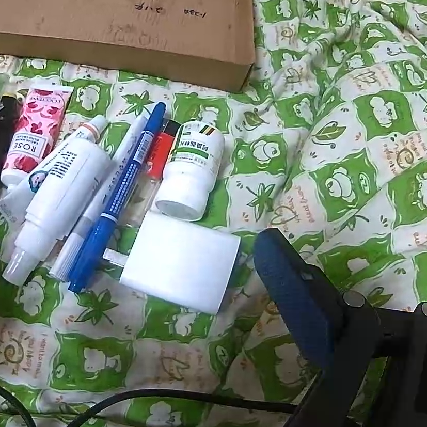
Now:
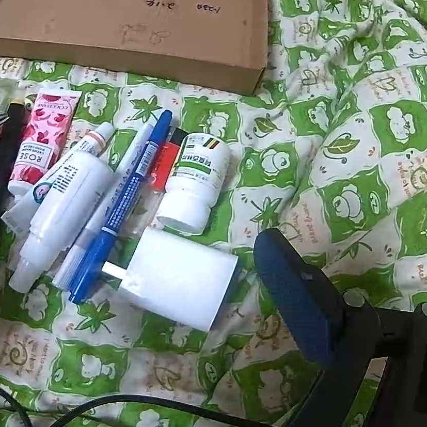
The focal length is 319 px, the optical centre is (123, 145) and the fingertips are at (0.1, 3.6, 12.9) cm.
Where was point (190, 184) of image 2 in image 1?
[189, 167]
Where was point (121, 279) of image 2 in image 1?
[122, 267]
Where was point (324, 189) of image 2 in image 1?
[316, 172]
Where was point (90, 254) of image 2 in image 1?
[89, 242]
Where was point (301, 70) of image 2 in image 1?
[285, 69]
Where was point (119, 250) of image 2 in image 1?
[117, 238]
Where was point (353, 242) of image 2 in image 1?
[349, 217]
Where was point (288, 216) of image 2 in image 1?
[283, 199]
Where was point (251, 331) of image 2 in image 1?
[258, 312]
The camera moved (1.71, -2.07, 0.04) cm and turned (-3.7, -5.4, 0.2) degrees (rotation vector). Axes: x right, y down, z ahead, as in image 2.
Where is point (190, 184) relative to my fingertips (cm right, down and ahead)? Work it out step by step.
In image 1: (189, 167)
Lens distortion: small
Without the rotation = (189, 167) rotated by (3.7, 5.4, -0.2) degrees = (221, 146)
Shift in y = 146 - 184 = -38 px
Pixels from centre = 146 - 145 = 1 px
Depth = (focal length * move down - pixels from centre * move ahead) / shift = (319 * (-2.07) - 1 * 0.04) / (-38) = (-660.33 - 0.04) / (-38) = -660.37 / (-38) = 17.4 cm
Right of the camera = (x - centre x) * depth / focal length = (190 - 123) * 17.4 / 319 = 3.7 cm
Down from the camera = (y - centre y) * depth / focal length = (184 - 145) * 17.4 / 319 = 2.1 cm
Offset = (right, down, depth) - fingertips = (3.7, 2.1, 17.4) - (0.1, 3.6, 12.9) = (3.6, -1.5, 4.5) cm
Would closing now pinch that exact spot? no
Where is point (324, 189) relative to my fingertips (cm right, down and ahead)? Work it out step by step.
In image 1: (316, 172)
Lens distortion: too large to triangulate
Depth by eye: about 16.3 cm
Right of the camera: about 12.1 cm
Down from the camera: about 2.7 cm
Offset = (right, down, depth) - fingertips = (12.1, 2.7, 16.3) - (0.1, 3.6, 12.9) = (12.0, -0.9, 3.4) cm
Would closing now pinch that exact spot? no
